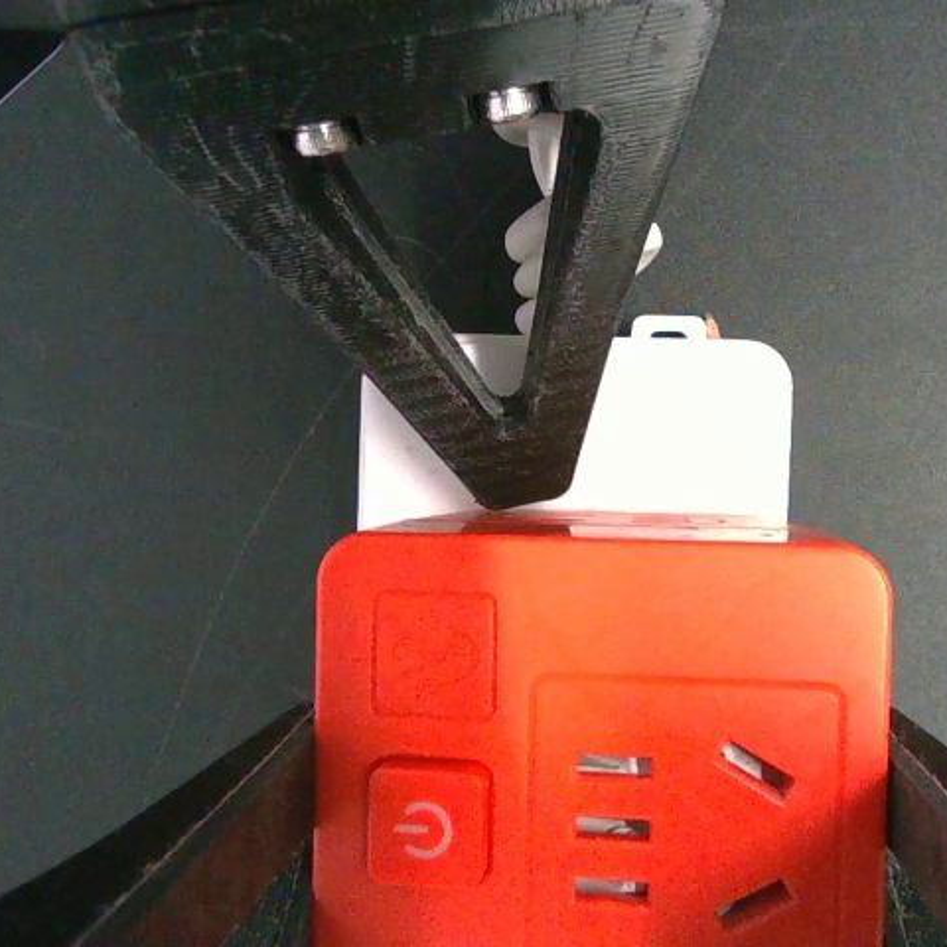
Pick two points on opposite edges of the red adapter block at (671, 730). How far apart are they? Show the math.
True size ≈ 5.7 cm
Edge pixels: (316, 730), (886, 730)
Size in pixels = 886 - 316 = 570 px
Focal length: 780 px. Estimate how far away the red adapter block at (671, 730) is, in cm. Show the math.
Depth = focal length · true size / size in pixels = 780 · 5.7 / 570 = 7.8 cm
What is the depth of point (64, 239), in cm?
17.5
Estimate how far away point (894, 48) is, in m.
0.161
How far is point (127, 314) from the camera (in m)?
0.174
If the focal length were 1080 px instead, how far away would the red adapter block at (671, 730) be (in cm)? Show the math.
Depth = focal length · true size / size in pixels = 1080 · 5.7 / 570 = 10.8 cm
